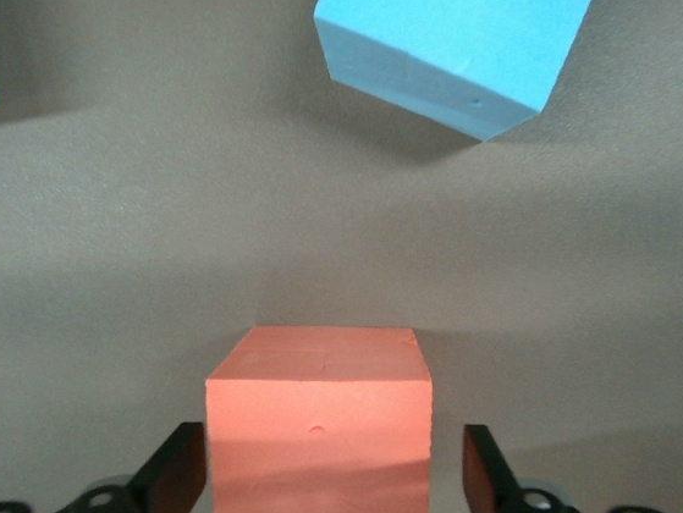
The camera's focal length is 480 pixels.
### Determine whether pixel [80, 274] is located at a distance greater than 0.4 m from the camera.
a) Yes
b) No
b)

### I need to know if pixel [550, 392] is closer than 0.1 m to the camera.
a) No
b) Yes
a)

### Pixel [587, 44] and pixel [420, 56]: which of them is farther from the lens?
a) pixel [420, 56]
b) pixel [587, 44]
b)

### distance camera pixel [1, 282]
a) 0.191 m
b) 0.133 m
a)

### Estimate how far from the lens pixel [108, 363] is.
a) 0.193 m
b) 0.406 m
a)

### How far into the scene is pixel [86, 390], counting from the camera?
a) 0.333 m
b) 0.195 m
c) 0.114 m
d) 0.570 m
b)

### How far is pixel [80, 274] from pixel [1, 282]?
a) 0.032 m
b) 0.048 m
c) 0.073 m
a)

